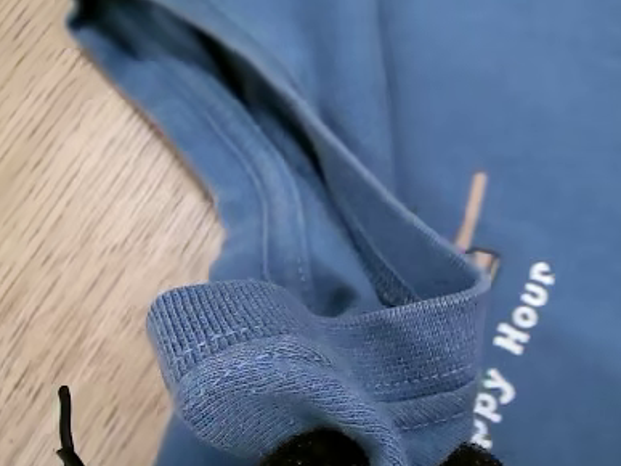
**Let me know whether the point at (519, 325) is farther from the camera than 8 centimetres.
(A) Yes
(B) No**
A

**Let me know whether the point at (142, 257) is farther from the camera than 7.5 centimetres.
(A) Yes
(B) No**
A

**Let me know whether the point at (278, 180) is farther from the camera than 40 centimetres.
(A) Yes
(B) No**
B

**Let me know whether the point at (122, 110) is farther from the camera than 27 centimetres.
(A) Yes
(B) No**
B

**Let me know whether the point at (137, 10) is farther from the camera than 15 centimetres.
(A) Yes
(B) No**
A

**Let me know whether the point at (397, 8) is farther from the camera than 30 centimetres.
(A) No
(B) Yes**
A

